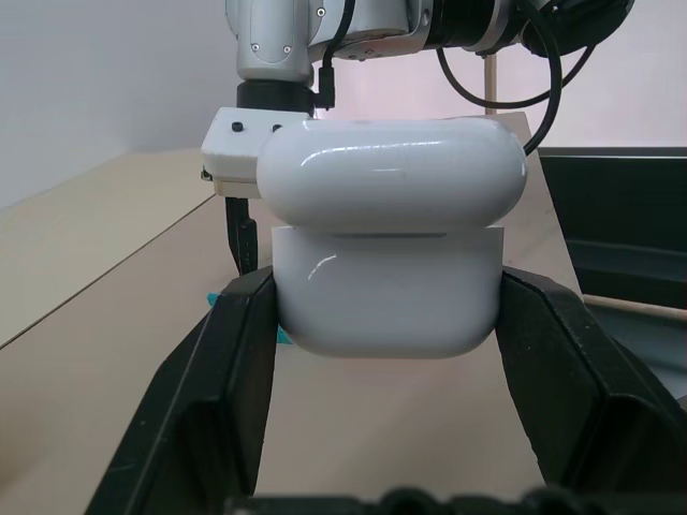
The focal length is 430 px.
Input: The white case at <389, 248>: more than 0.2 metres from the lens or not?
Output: no
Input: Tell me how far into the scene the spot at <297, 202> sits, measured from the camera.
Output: 0.075 metres
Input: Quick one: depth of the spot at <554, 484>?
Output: 0.068 metres
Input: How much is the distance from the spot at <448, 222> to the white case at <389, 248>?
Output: 0.014 metres
